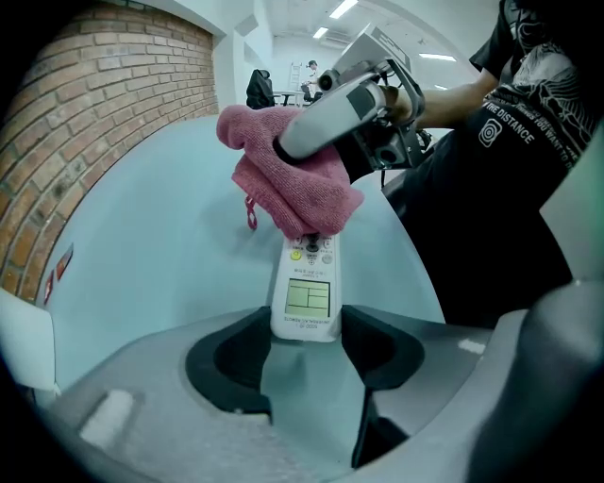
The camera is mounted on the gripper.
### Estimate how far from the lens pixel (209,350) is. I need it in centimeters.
Close to 3.0cm.

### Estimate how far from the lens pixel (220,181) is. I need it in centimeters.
Close to 18.5cm.

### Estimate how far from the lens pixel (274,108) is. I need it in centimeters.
Close to 9.1cm.

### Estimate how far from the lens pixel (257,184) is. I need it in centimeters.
Close to 10.0cm.

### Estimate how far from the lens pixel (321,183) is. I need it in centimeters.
Close to 10.3cm.

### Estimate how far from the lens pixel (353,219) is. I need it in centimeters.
Close to 16.6cm.

